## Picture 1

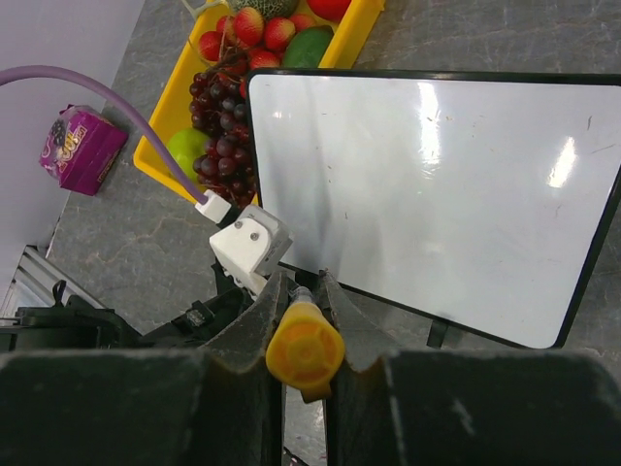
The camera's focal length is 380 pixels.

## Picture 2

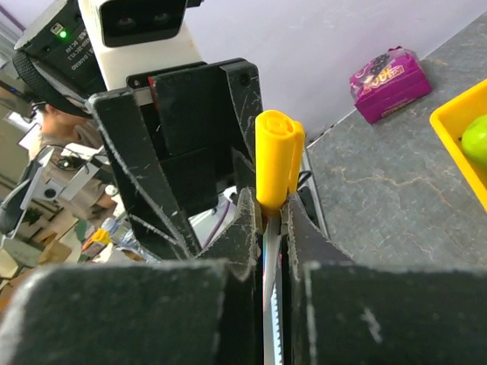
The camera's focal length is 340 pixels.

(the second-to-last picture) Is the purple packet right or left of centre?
Left

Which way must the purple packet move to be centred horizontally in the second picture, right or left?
Left

